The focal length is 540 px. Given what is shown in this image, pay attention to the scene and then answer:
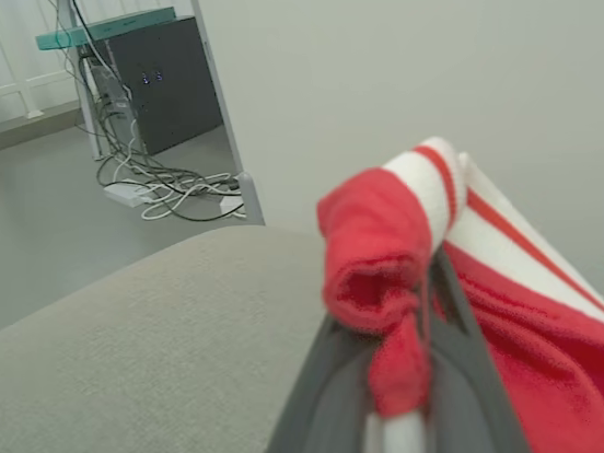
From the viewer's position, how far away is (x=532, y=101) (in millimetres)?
580

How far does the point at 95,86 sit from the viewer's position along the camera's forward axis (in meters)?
2.266

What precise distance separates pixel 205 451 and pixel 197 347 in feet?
0.357

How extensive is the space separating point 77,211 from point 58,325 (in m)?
1.526

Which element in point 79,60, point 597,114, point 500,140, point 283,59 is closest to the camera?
point 597,114

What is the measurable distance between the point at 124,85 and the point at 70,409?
1901 mm

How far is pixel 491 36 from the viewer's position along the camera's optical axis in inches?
23.08

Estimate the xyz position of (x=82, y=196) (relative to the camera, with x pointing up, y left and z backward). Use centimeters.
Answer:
(10.8, 76.9, -207.0)

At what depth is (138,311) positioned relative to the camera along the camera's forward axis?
1.636 ft

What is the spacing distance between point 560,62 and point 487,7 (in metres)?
0.108

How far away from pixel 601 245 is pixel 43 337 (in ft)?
1.909

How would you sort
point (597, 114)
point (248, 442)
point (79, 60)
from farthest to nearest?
point (79, 60)
point (597, 114)
point (248, 442)

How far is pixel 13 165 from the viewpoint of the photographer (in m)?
2.670

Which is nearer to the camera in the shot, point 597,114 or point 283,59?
point 597,114

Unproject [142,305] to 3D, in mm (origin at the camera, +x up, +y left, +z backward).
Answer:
(-70, 138, -505)

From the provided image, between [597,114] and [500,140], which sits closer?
[597,114]

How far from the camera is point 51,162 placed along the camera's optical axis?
258.4 centimetres

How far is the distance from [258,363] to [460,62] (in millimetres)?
448

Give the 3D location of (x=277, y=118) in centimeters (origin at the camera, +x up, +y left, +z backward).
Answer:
(19.4, 4.2, -98.1)

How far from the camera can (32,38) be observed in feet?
9.929

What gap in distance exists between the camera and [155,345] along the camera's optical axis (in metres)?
0.439

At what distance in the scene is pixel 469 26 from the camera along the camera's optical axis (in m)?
0.603
